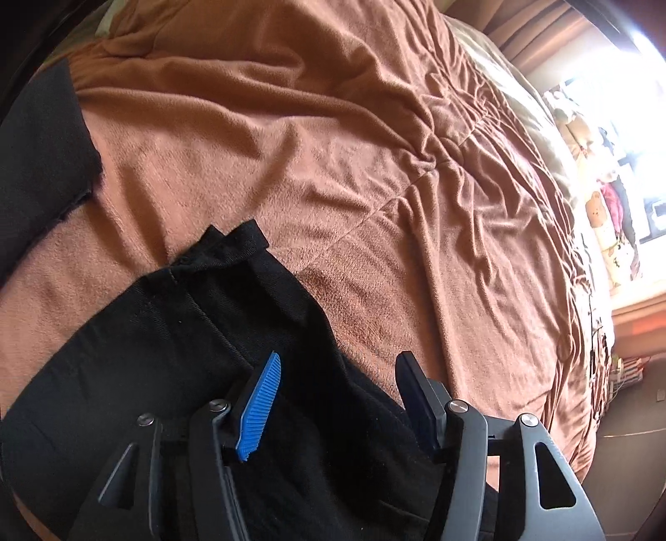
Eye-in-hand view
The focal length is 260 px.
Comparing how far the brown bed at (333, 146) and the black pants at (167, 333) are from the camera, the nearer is the black pants.
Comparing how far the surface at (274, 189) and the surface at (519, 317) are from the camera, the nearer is the surface at (274, 189).
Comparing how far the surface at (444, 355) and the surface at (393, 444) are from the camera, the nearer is the surface at (393, 444).
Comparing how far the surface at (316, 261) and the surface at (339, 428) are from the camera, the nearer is the surface at (339, 428).
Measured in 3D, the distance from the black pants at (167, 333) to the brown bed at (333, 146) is 0.185 m.
